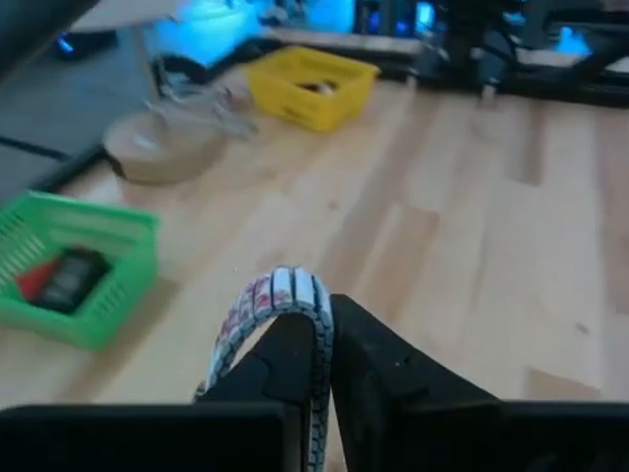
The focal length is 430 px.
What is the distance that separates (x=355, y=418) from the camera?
77 mm

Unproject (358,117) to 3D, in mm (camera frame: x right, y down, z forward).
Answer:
(59, -162, 588)

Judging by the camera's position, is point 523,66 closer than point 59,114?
Yes

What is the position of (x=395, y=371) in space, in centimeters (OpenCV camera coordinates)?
(1.3, 2.1, 6.7)

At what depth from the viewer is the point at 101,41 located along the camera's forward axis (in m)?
3.412

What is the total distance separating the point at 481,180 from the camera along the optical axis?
473 millimetres

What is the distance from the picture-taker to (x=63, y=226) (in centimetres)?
37.7

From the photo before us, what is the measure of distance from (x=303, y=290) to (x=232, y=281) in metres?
0.282

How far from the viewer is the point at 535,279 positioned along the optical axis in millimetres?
365

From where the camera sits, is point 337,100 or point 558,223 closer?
point 558,223

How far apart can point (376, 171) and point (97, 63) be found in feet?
11.596

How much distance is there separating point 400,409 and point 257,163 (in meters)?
0.471

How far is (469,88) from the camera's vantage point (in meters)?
0.629

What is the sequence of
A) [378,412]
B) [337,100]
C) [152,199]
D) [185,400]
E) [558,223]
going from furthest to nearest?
[337,100]
[152,199]
[558,223]
[185,400]
[378,412]

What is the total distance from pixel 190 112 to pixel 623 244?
488mm

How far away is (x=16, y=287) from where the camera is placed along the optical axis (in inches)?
14.04

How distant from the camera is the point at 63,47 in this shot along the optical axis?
128.56 inches
